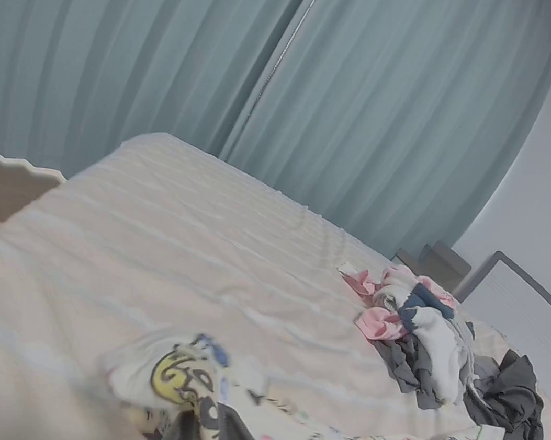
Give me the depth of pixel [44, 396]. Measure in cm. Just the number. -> 9.9
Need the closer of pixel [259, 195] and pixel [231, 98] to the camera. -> pixel [259, 195]
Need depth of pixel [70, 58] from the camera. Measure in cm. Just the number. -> 87.0
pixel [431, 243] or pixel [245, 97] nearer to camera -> pixel [245, 97]
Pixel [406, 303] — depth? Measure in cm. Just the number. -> 50.2
